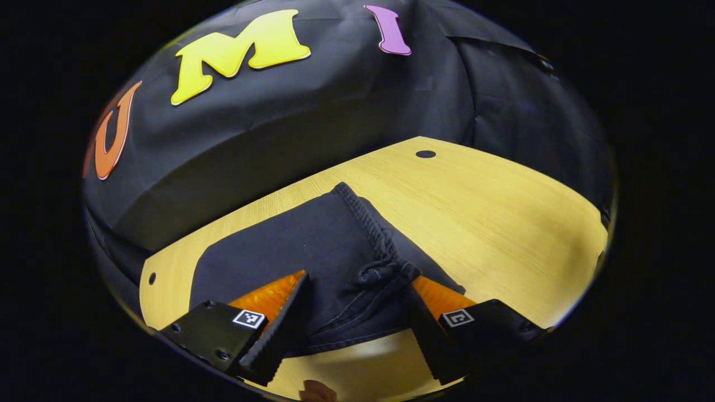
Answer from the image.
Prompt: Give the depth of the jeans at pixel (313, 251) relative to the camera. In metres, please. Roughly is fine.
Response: 0.19

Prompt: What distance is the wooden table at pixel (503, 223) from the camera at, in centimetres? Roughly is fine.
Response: 18

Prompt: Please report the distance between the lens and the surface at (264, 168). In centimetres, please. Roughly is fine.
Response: 36

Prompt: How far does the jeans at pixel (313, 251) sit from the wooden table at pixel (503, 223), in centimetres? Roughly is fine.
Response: 25

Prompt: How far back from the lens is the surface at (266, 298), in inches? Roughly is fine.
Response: 4

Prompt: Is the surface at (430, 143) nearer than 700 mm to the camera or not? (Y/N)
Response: Y.

